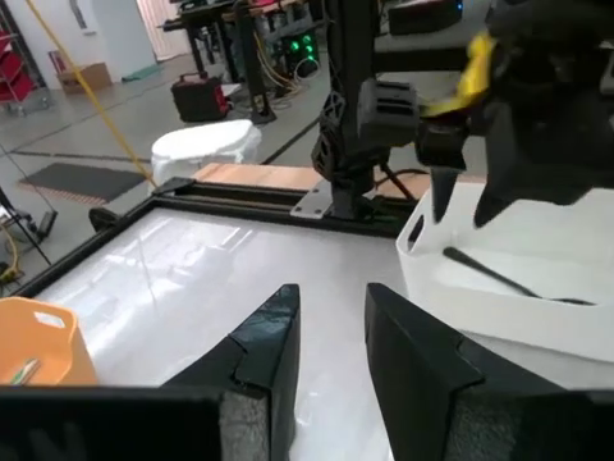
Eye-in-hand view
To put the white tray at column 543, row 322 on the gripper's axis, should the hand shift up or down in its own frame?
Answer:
down
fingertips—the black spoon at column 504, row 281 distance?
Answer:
373 millimetres
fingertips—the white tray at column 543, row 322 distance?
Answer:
291 millimetres
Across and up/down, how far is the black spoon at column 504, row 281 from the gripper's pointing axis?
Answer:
right by 206 millimetres / down by 132 millimetres
